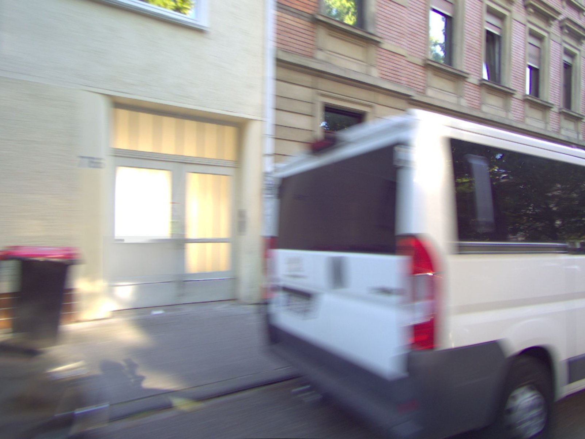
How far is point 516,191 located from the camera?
7.88ft

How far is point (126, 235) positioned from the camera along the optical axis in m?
5.54

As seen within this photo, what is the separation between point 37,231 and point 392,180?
4617 mm

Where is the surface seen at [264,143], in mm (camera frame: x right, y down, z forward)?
(-490, -1247, 6168)

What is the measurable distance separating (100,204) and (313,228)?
11.6 feet

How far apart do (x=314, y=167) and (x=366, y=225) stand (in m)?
0.84

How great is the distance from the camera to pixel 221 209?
7.31 meters

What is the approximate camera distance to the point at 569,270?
2.65 metres

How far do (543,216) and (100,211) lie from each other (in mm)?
5047

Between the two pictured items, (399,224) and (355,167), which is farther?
(355,167)

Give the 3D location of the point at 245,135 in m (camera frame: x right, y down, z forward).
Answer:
(-0.80, -1.37, 6.14)

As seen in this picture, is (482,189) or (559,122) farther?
(559,122)

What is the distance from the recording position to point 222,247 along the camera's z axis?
286 inches

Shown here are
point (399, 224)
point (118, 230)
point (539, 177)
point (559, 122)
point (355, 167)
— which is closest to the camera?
point (399, 224)

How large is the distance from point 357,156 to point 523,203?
3.73ft

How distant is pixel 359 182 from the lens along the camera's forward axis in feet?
8.10

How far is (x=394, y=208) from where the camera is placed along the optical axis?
2.05m

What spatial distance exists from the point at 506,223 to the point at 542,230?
0.45m

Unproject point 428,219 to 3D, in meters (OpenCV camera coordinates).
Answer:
(0.74, 0.00, 1.99)

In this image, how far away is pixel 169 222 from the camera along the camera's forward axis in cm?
587

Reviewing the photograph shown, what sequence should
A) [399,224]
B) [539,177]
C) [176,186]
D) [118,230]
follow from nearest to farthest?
[399,224] → [539,177] → [118,230] → [176,186]

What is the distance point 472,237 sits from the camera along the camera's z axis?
217cm

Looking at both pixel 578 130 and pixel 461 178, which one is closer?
pixel 461 178
